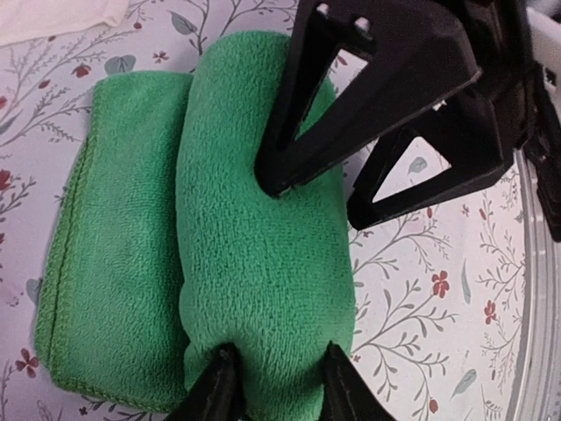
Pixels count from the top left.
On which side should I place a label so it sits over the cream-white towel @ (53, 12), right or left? Left
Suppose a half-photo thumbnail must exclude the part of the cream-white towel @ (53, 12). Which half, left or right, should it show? Right
